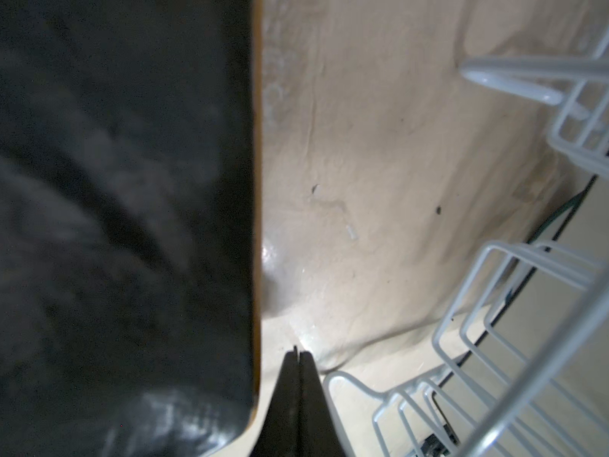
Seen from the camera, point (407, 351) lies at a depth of 19.5 centimetres.
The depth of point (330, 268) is 10.8 centimetres.
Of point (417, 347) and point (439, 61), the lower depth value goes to point (439, 61).
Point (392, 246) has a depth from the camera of 12.0 centimetres.
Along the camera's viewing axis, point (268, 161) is 7.2 centimetres out.
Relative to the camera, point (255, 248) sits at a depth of 8.2 centimetres.
